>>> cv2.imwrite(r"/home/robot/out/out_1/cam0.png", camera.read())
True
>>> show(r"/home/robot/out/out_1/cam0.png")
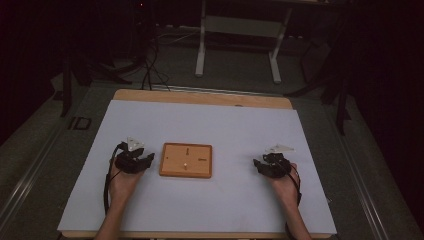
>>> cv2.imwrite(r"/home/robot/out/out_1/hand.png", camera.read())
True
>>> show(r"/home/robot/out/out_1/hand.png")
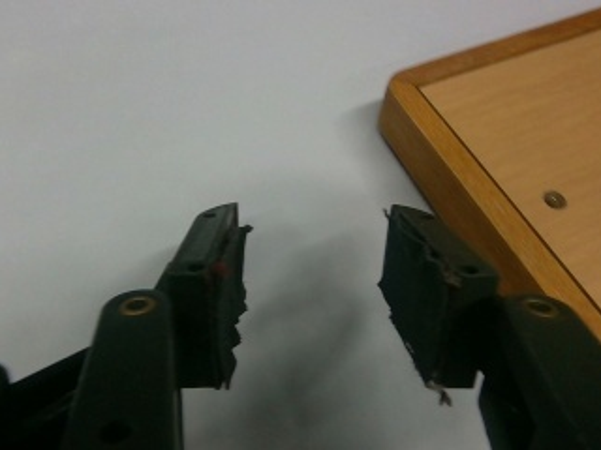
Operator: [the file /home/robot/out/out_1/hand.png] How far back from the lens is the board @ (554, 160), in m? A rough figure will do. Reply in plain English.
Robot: Maybe 0.15 m.
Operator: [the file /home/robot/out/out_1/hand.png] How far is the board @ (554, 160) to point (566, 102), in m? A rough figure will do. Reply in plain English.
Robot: About 0.03 m, straight-line.
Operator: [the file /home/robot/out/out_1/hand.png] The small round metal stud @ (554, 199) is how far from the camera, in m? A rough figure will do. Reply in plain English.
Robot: It's 0.15 m away.
